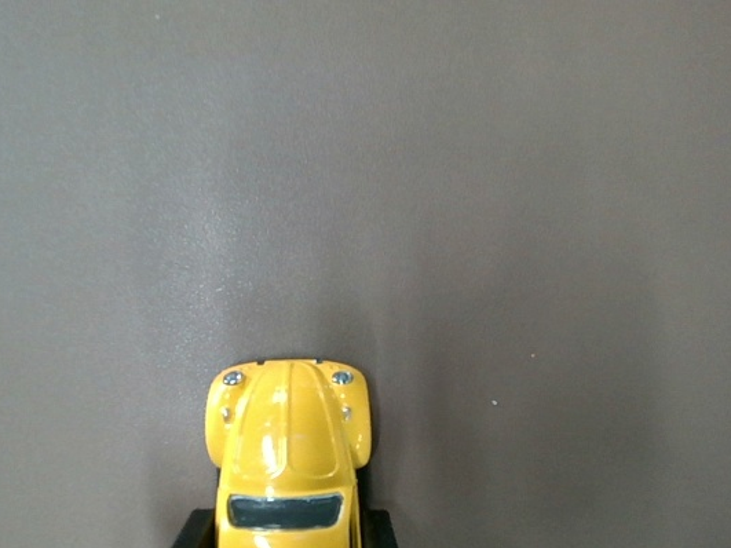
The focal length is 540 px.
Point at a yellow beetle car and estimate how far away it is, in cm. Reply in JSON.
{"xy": [285, 420], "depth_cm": 14.0}
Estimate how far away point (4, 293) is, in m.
0.165
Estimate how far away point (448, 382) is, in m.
0.162
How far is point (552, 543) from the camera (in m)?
0.161
